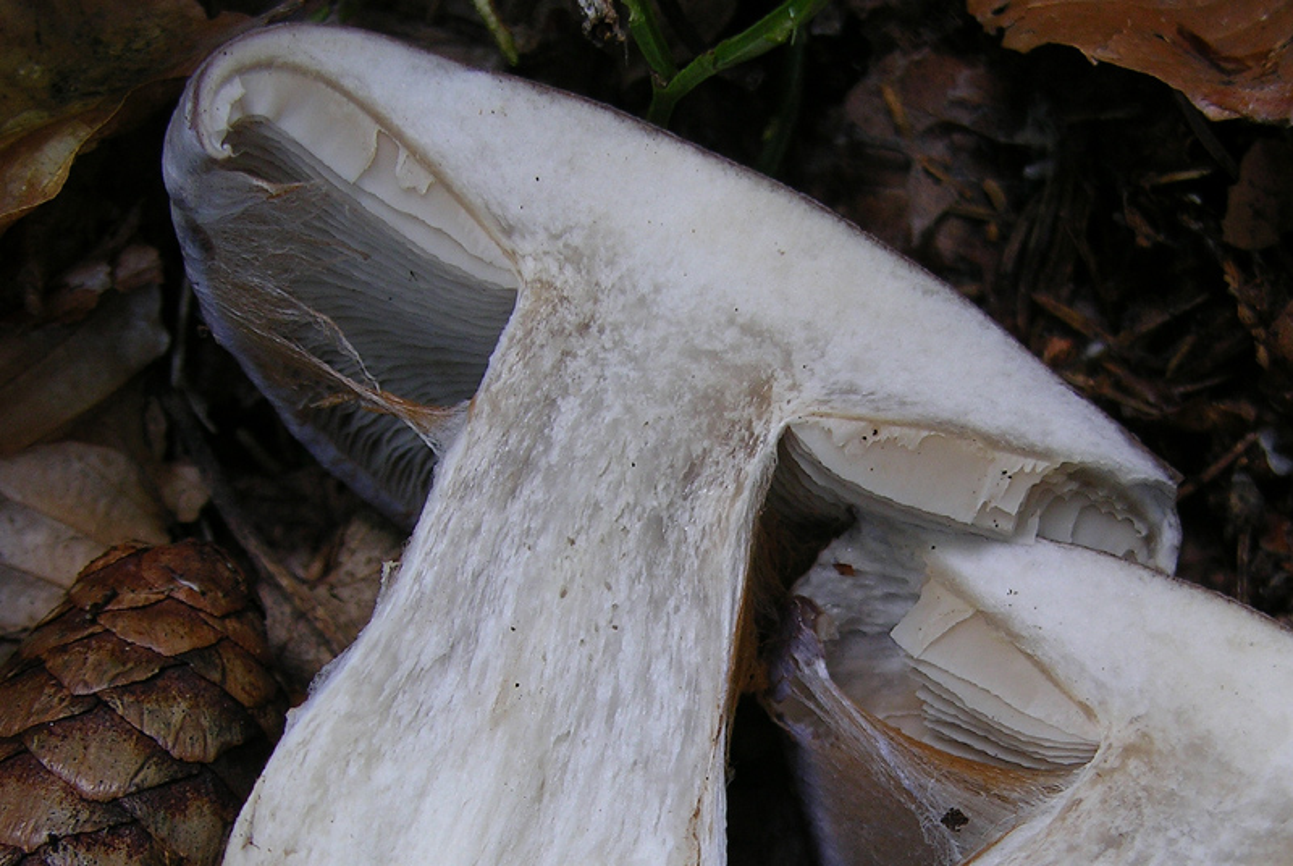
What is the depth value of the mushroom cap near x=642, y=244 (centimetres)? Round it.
12 centimetres
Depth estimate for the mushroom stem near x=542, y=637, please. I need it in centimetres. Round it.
11 centimetres
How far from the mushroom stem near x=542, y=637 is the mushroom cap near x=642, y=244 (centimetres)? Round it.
3 centimetres
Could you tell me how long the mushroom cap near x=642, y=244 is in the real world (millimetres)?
90 millimetres
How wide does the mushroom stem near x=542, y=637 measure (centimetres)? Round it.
3 centimetres
